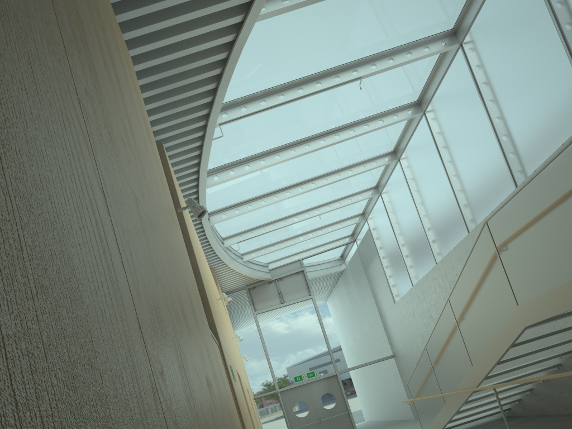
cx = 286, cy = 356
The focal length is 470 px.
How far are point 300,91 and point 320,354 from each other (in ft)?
29.1

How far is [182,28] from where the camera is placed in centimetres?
486

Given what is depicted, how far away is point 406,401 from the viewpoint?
960 cm

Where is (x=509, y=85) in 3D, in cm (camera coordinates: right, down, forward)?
(310, -376, 658)

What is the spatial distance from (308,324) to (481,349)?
30.7 ft

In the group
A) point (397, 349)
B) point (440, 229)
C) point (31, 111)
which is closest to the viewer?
point (31, 111)

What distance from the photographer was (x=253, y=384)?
15010mm

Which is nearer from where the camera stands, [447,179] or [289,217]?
[447,179]

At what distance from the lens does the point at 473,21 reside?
691 cm

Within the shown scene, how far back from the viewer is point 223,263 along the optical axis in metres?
12.6

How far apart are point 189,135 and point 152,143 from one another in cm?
391

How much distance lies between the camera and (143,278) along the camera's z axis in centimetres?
121

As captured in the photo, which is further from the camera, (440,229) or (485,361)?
(440,229)

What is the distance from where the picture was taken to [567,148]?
3.84m

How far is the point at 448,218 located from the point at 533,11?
382 centimetres

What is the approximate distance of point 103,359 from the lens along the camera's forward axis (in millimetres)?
680

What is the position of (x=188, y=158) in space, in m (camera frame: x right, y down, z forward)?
(-1.48, -3.01, 7.20)

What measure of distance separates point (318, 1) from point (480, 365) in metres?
4.85

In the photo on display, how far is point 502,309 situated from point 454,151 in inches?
169

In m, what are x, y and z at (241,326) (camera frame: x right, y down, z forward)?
(-1.43, -0.97, 15.26)

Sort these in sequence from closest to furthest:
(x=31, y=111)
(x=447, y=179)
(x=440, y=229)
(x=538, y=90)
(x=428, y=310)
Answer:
1. (x=31, y=111)
2. (x=538, y=90)
3. (x=447, y=179)
4. (x=440, y=229)
5. (x=428, y=310)

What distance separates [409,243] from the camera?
1152 cm
